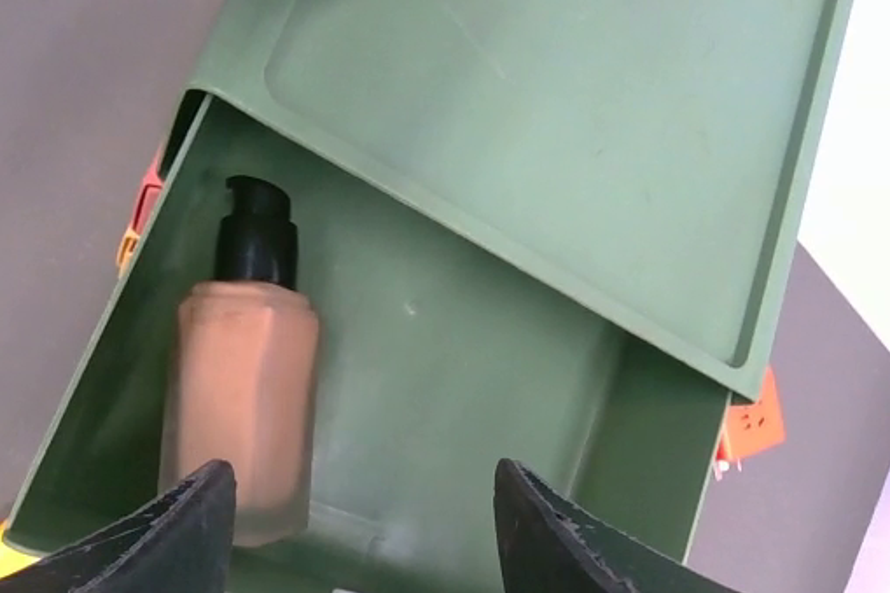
Is the open green drawer seen at x=521, y=410 within a radius of 0.23 m around the gripper fingertips?
yes
